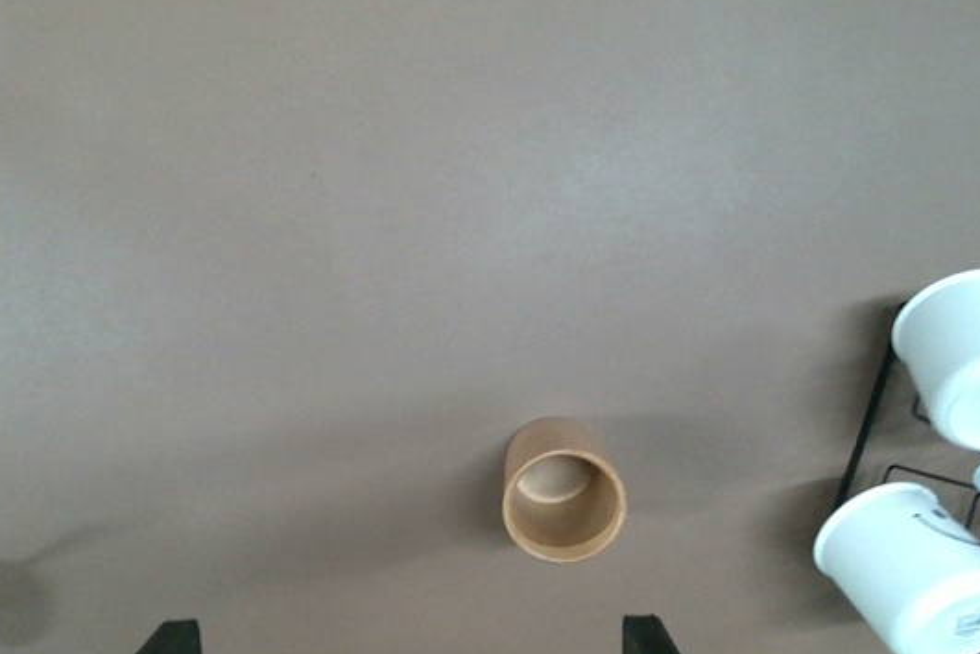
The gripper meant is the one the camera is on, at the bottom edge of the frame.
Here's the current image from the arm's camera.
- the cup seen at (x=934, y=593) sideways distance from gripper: 30.2 centimeters right
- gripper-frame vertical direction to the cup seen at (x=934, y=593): down
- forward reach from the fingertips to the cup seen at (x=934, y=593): 25.4 centimeters
